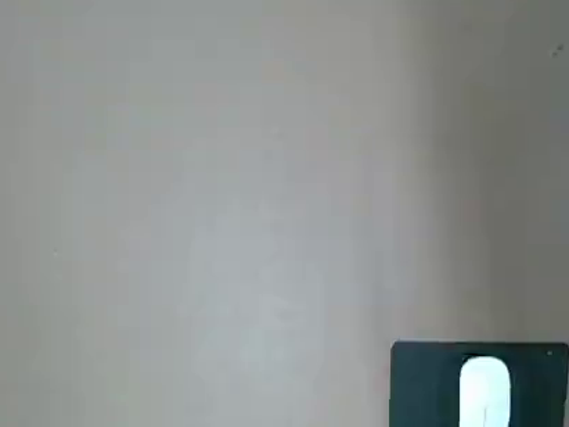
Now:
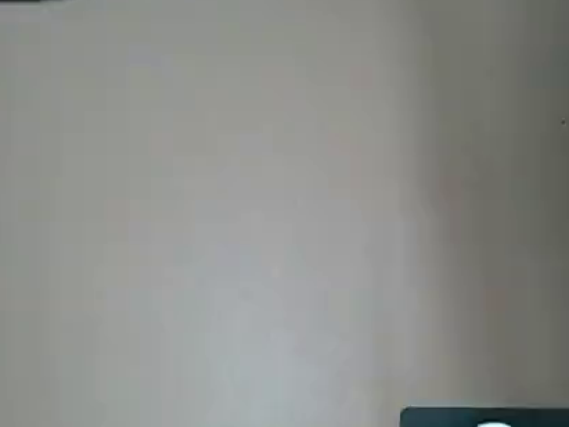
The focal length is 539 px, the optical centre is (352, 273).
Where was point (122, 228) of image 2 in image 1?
[105, 161]
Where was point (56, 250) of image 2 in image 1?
[38, 185]
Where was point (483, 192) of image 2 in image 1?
[476, 121]
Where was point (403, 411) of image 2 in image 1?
[393, 345]
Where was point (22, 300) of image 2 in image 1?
[7, 236]
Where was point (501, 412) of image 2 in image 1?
[491, 347]
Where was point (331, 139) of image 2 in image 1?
[319, 66]
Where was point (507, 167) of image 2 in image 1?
[500, 95]
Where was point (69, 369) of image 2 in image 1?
[58, 306]
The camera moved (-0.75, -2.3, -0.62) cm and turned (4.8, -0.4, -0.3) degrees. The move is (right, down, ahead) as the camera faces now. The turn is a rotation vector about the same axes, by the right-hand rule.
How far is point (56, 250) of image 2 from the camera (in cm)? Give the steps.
In image 1: (38, 185)
Lens distortion: small
Without the rotation = (38, 185) rotated by (-4.8, 0.4, 0.3) degrees = (47, 229)
Disparity in y = 229 - 250 = -21 px
Pixels from centre = 229 - 273 = -44 px
Depth = (focal length · move down - pixels from centre · move ahead) / disparity = (539 · (-2.3) - (-44) · (-0.62)) / (-21) = (-1239.7 - 27.28) / (-21) = -1266.98 / (-21) = 60.3 cm
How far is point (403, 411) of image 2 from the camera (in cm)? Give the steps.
In image 1: (393, 345)
Lens distortion: small
Without the rotation = (393, 345) rotated by (-4.8, 0.4, 0.3) degrees = (397, 392)
Disparity in y = 392 - 411 = -19 px
Pixels from centre = 392 - 273 = 119 px
Depth = (focal length · move down - pixels from centre · move ahead) / disparity = (539 · (-2.3) - 119 · (-0.62)) / (-19) = (-1239.7 - (-73.78)) / (-19) = -1165.92 / (-19) = 61.4 cm
